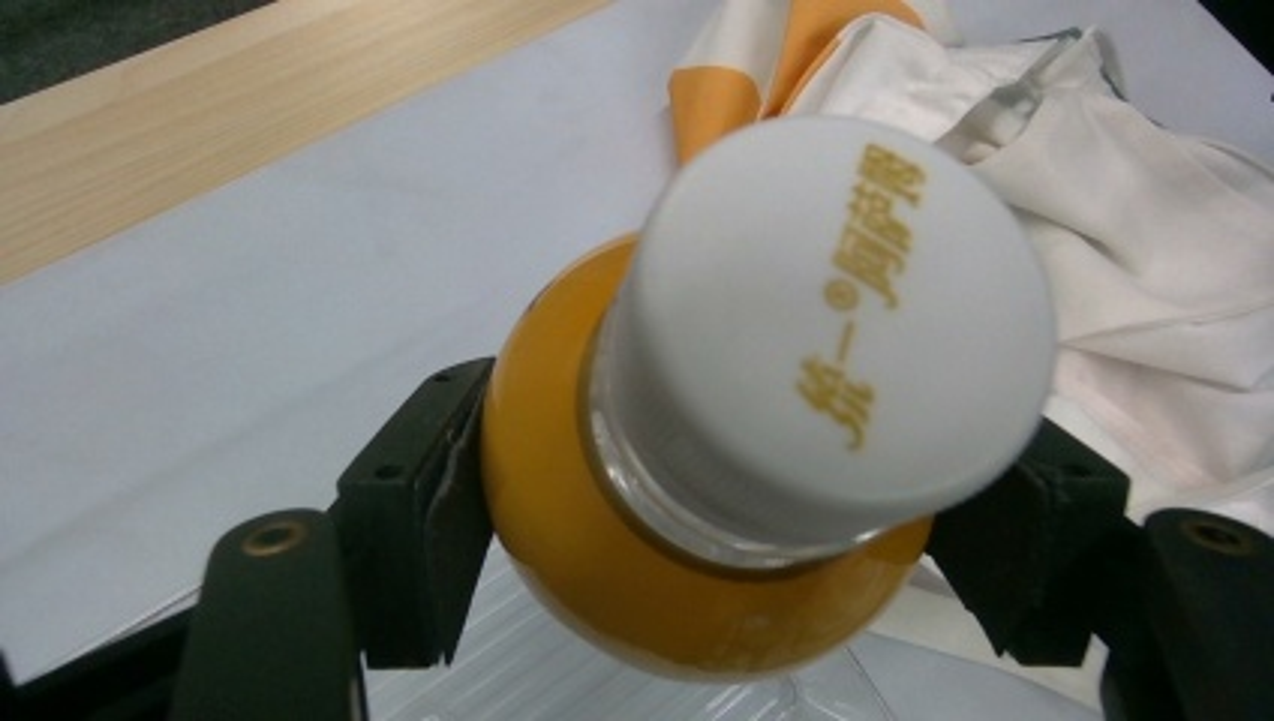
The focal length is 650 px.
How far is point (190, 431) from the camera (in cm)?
26.1
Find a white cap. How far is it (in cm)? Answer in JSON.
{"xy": [824, 358], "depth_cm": 4.5}
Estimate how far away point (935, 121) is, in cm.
24.2
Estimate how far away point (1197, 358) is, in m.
0.282
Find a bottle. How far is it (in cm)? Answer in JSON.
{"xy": [770, 377], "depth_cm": 4.5}
